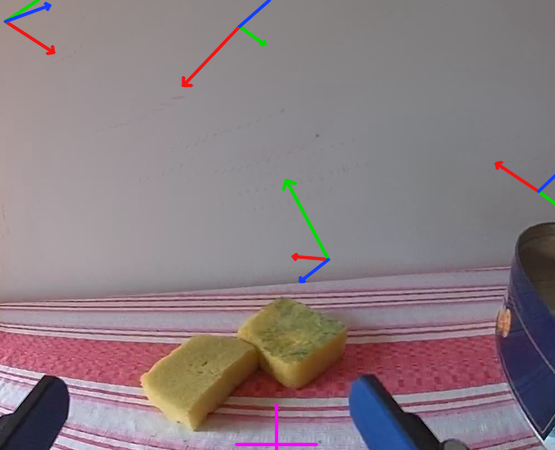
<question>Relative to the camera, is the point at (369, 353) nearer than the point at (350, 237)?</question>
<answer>yes</answer>
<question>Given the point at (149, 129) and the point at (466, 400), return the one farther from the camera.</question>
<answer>point at (149, 129)</answer>
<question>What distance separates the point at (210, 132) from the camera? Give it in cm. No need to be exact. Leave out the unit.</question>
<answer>29</answer>
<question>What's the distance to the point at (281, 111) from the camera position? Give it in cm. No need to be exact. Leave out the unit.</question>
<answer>28</answer>
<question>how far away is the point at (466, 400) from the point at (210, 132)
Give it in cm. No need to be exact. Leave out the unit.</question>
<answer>29</answer>
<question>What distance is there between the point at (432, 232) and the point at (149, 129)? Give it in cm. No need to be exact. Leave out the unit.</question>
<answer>28</answer>
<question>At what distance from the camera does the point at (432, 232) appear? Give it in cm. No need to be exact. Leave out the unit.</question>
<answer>31</answer>
